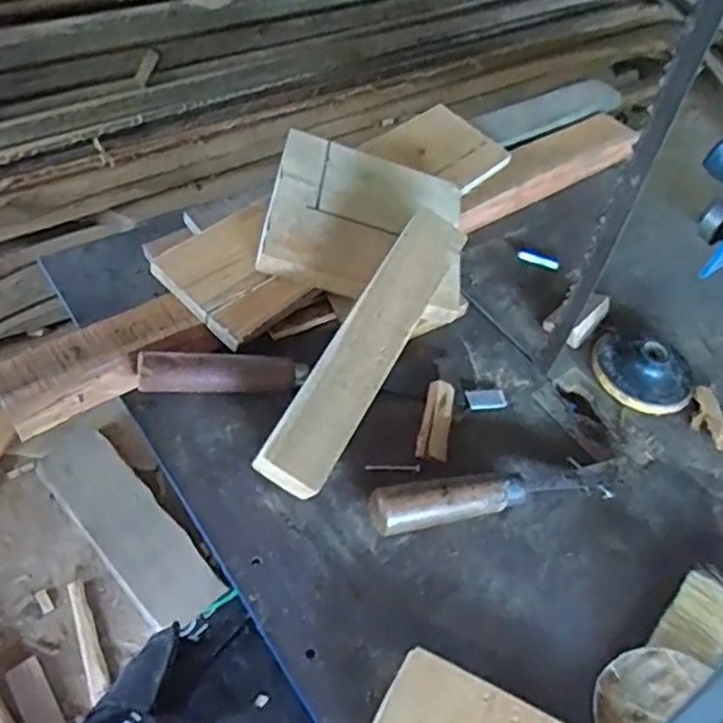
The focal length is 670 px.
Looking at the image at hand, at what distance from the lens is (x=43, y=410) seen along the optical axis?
1.612 feet

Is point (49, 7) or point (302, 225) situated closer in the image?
point (302, 225)

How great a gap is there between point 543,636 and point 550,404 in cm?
19.8

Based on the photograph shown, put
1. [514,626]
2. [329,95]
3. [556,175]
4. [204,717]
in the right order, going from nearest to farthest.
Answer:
[204,717] → [514,626] → [556,175] → [329,95]

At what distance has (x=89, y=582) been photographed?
3.792ft

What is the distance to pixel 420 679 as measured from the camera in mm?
413

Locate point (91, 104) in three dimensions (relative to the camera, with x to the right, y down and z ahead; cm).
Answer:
(-56.2, -53.5, 138.5)

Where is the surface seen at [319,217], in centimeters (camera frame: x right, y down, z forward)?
(-3.6, -12.4, 57.4)

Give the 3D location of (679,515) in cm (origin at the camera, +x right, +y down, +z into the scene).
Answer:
(25.1, 12.2, 52.7)

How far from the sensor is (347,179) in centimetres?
60.1

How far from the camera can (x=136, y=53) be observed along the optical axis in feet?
4.630

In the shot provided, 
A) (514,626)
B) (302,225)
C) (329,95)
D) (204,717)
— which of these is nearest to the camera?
(204,717)

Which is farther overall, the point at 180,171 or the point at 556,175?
the point at 180,171

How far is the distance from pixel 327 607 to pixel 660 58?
224.2 centimetres

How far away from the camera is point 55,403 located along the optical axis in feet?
1.624

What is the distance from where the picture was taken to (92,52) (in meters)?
1.378

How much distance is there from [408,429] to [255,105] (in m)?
1.205

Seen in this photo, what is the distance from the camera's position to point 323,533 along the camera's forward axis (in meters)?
0.478

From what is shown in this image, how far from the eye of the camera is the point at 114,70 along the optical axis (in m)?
1.407

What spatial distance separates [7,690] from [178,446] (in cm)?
80.9

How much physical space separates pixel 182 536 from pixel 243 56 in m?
1.038

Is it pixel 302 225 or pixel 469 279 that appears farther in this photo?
pixel 469 279

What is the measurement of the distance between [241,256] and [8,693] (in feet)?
2.910
